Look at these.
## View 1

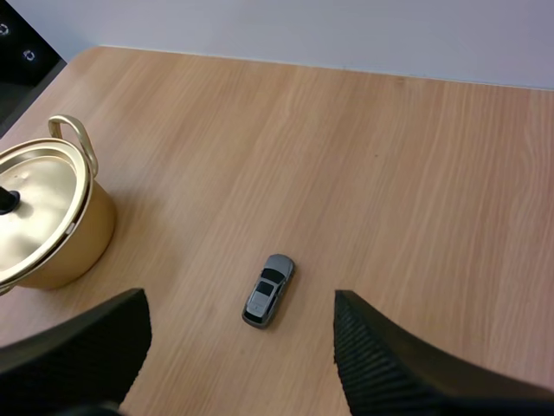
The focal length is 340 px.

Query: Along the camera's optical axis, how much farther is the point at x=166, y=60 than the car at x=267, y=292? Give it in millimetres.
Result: around 232 millimetres
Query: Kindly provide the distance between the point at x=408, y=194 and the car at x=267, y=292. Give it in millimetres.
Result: around 164 millimetres
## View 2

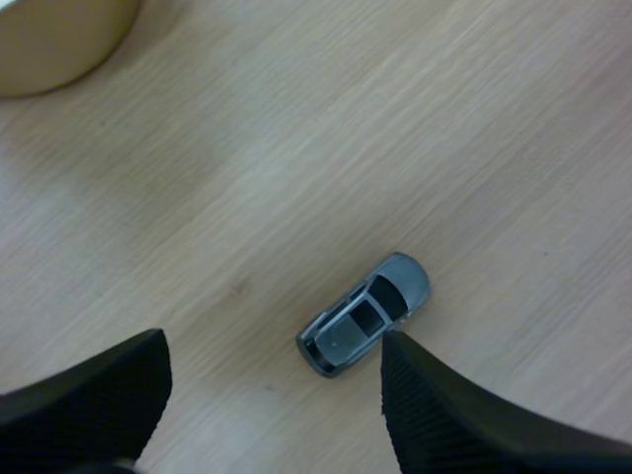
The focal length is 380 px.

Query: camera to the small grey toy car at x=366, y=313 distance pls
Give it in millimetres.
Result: around 163 millimetres
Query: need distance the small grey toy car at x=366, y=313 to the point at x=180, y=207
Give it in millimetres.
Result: around 105 millimetres
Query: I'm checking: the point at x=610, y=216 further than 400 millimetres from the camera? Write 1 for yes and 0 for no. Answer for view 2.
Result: 0
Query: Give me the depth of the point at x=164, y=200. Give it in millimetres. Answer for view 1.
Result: around 388 millimetres
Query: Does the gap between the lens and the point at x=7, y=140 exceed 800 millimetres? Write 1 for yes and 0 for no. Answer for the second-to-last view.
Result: 0
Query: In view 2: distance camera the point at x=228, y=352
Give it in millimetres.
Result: around 181 millimetres
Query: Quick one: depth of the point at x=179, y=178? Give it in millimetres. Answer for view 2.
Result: around 194 millimetres
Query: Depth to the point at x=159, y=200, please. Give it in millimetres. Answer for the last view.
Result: around 192 millimetres
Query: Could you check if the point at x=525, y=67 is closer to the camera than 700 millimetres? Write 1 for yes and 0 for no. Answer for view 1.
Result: 1
